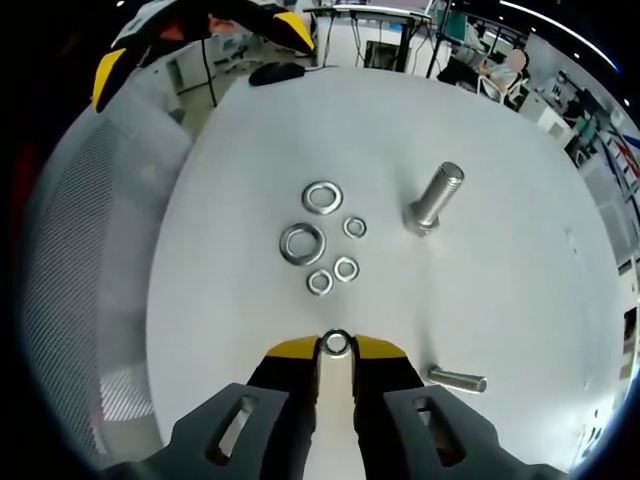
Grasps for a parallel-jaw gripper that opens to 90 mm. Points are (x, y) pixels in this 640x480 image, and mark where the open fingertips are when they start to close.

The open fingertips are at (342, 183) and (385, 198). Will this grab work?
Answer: No

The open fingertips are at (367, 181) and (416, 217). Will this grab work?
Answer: No

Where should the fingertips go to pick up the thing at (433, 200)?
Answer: [[411, 189], [457, 211]]

